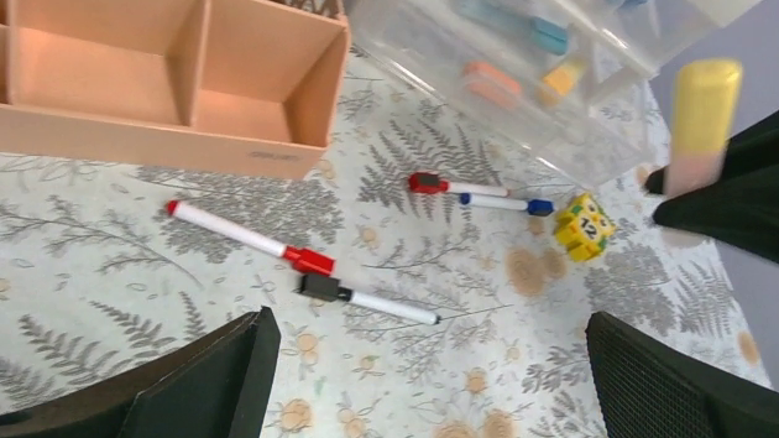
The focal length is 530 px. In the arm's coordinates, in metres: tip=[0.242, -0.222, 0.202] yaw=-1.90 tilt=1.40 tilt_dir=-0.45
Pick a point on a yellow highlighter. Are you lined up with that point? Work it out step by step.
Yellow highlighter: pixel (710, 77)
Spot straight below the gripper: (233, 419)
Gap right in the picture ≈ 0.097 m
Gap up in the picture ≈ 0.106 m
Picture right, in the arm's axes = (cos(yaw), sin(yaw)) = (cos(-1.90), sin(-1.90)) = (-0.323, -0.946)
Picture up, in the arm's axes = (-sin(yaw), cos(yaw)) = (0.946, -0.323)
Move = gap right × picture right + gap up × picture up = 0.097 × (-0.323, -0.946) + 0.106 × (0.946, -0.323) = (0.069, -0.126) m
Target = tip + move = (0.242, -0.222) + (0.069, -0.126) = (0.311, -0.348) m
Length of the move = √(0.069² + (-0.126)²) = 0.144 m
Lined up (within 0.02 m)? 0.144 ≥ 0.02, so no
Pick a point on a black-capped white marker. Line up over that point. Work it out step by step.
Black-capped white marker: pixel (320, 287)
Spot straight below the gripper: (233, 419)
Gap right in the picture ≈ 0.036 m
Gap up in the picture ≈ 0.084 m
Picture right, in the arm's axes = (cos(yaw), sin(yaw)) = (cos(-1.90), sin(-1.90)) = (-0.323, -0.946)
Picture up, in the arm's axes = (-sin(yaw), cos(yaw)) = (0.946, -0.323)
Move = gap right × picture right + gap up × picture up = 0.036 × (-0.323, -0.946) + 0.084 × (0.946, -0.323) = (0.068, -0.061) m
Target = tip + move = (0.242, -0.222) + (0.068, -0.061) = (0.310, -0.283) m
Length of the move = √(0.068² + (-0.061)²) = 0.091 m
Lined up to begin with (within 0.02 m)? 0.091 ≥ 0.02, so no
